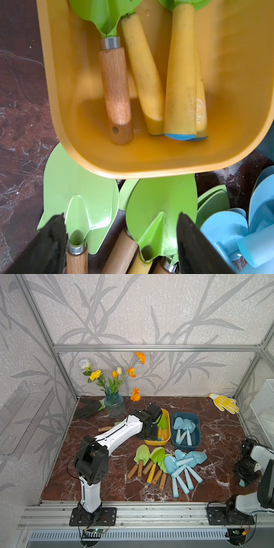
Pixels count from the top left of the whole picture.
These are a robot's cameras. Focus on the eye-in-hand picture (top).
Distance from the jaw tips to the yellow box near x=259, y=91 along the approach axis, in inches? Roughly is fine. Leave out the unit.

3

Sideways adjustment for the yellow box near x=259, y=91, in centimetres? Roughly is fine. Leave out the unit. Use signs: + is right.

+11

